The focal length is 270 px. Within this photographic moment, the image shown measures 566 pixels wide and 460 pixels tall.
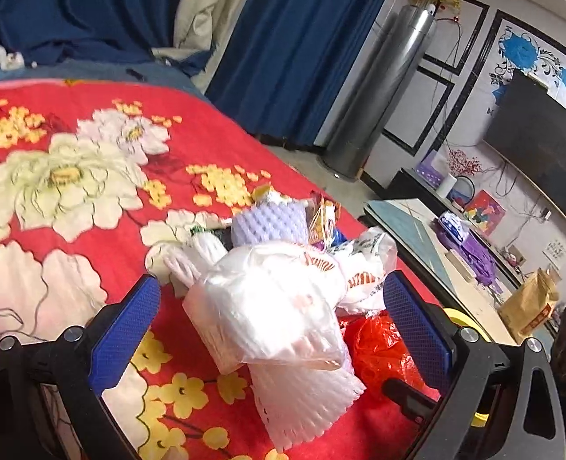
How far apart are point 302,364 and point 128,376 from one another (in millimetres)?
101

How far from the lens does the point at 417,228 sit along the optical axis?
1042 mm

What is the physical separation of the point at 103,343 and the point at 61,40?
1428mm

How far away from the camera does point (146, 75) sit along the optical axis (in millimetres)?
888

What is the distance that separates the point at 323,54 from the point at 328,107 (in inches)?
18.97

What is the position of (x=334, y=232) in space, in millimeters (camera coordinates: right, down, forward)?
(50, 3, 262)

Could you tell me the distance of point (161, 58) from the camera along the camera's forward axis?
3.661 feet

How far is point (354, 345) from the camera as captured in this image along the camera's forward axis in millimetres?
196

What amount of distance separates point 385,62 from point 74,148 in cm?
244.4

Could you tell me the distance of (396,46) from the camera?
181.6cm

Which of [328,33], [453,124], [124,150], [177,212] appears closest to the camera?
[177,212]

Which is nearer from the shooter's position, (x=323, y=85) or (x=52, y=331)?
(x=52, y=331)

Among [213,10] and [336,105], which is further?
[336,105]

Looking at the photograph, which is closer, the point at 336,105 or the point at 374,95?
the point at 374,95

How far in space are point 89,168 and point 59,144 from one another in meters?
0.06

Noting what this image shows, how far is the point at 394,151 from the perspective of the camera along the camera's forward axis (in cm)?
238.7

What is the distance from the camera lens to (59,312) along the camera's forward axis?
0.12m

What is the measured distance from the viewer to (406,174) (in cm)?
193.4

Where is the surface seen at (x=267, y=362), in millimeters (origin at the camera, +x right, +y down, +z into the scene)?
(-5, 49, 93)

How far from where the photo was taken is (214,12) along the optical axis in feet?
3.71

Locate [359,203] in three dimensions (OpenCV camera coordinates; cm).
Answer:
(64.9, -21.9, 224.0)

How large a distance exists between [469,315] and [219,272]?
2.926ft

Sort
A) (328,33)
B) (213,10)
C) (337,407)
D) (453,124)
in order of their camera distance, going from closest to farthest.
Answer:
(337,407) → (213,10) → (328,33) → (453,124)
